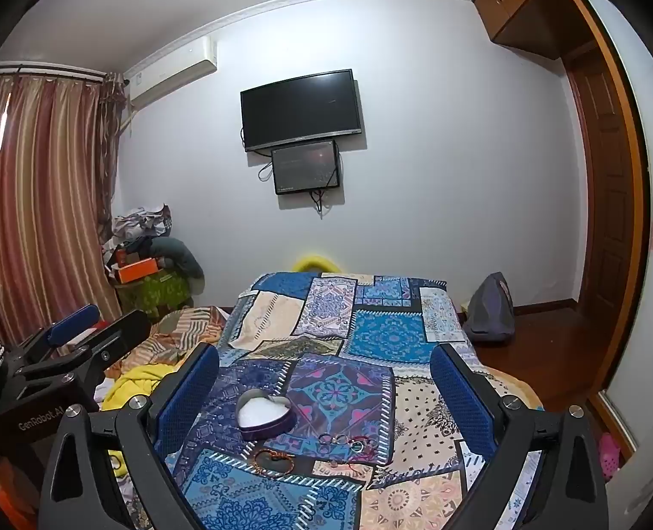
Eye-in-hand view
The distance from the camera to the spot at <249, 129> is 58 in.
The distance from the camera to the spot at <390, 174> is 59 in.
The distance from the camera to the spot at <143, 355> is 33 in.
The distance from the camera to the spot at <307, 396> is 17 in.
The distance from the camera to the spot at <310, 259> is 67 in.
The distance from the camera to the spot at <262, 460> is 12 in.
